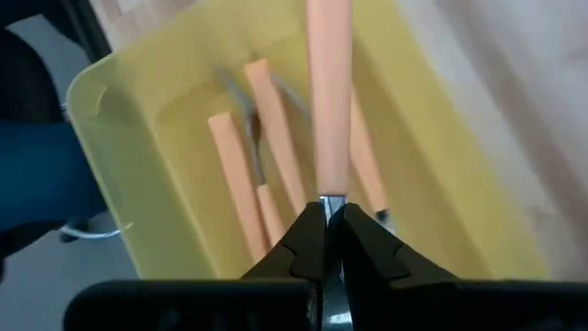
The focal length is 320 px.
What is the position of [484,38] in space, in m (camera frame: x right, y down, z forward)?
(0.134, -0.089, 0.215)

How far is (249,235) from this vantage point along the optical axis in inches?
9.06

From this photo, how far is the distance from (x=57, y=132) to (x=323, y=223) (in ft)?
1.624

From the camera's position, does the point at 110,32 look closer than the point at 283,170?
No

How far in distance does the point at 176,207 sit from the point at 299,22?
0.568 ft

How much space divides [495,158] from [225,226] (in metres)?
0.201

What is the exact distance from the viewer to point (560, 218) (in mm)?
203

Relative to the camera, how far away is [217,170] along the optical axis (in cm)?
24.8

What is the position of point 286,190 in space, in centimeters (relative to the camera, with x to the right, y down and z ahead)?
(-0.5, 1.8, 22.9)

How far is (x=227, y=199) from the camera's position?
0.245 m

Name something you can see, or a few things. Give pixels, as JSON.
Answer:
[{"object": "orange-handled fork", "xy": [329, 84]}]

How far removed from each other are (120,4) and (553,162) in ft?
1.177

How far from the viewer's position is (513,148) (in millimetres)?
210

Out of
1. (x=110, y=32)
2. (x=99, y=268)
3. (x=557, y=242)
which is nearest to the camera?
(x=557, y=242)

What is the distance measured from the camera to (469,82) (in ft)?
0.709

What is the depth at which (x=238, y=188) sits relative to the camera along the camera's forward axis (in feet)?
0.761

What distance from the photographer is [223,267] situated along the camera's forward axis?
0.243 metres

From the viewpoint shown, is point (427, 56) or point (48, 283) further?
point (48, 283)
